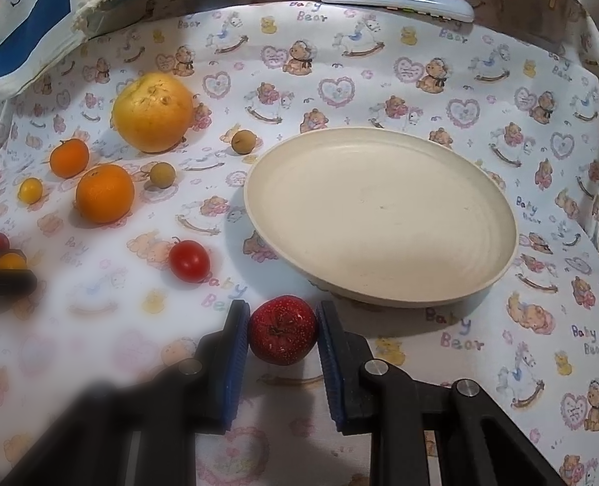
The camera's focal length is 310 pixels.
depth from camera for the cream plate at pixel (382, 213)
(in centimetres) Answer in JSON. {"estimate_cm": 21.2}
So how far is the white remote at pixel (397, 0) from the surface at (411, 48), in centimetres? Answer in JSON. {"estimate_cm": 4.8}
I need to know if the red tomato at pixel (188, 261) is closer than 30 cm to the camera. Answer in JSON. {"estimate": true}
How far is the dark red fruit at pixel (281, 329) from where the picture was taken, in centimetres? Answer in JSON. {"estimate_cm": 10.9}
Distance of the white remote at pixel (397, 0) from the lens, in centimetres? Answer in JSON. {"estimate_cm": 19.1}
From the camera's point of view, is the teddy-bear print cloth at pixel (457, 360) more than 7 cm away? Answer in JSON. {"estimate": true}
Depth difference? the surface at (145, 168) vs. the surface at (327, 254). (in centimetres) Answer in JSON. {"estimate_cm": 9.1}
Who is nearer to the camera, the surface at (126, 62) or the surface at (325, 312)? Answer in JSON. {"estimate": "surface at (325, 312)"}
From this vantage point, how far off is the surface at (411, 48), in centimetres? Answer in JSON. {"estimate_cm": 22.5}
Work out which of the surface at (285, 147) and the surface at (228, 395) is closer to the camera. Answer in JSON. {"estimate": "surface at (228, 395)"}
